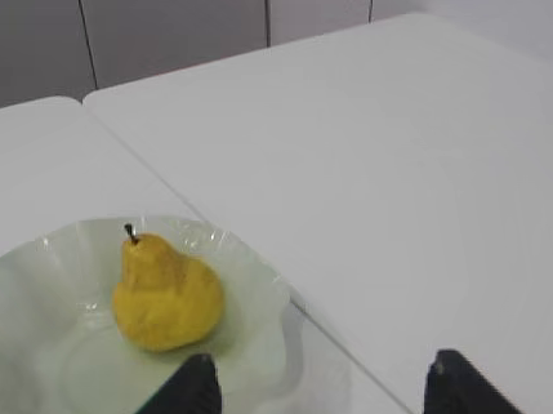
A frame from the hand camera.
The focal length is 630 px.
Relative to the end effector, the pear falls on the left.
From the viewpoint of this photo, the pear is 41.9 centimeters away.
